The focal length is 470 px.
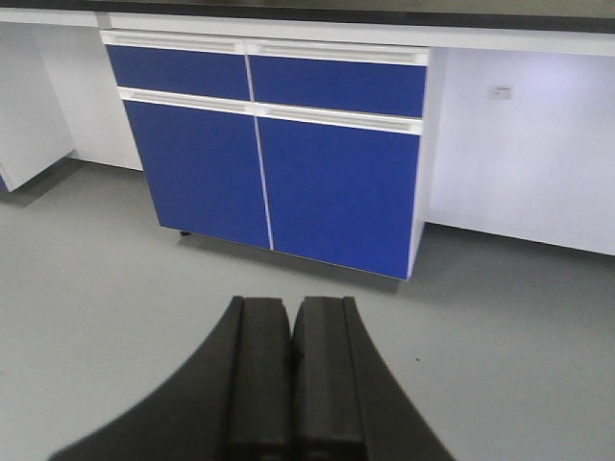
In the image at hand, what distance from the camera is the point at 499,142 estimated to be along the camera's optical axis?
4.180 ft

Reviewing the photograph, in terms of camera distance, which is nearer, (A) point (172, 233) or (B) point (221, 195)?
(B) point (221, 195)

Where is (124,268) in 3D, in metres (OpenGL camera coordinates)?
(-0.567, -0.195, -1.573)

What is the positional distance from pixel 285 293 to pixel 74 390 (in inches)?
23.29

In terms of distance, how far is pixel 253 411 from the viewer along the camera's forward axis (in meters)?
0.081

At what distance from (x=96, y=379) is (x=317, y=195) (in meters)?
0.756

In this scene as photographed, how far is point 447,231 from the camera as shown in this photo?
1460 millimetres

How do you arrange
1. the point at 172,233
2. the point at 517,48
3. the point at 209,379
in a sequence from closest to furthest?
the point at 209,379, the point at 517,48, the point at 172,233

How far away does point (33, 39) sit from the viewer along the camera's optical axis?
5.598 ft

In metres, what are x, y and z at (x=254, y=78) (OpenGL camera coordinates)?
(-0.087, 0.272, -0.985)

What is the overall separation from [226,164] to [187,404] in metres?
1.053

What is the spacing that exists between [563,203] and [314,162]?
77.4 cm

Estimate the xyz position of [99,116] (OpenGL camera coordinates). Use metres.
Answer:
(-0.762, 0.359, -1.848)

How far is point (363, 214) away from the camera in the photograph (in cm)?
103.1

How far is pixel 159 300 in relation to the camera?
143.6 cm

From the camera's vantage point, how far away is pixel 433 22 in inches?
34.47

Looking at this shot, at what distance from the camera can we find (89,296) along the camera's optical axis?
149.1 centimetres

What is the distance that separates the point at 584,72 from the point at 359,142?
0.615m

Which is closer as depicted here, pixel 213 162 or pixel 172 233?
pixel 213 162

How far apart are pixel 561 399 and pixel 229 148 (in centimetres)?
96.9

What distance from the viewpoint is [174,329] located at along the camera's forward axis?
1323mm

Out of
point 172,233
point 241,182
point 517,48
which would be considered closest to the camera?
point 517,48
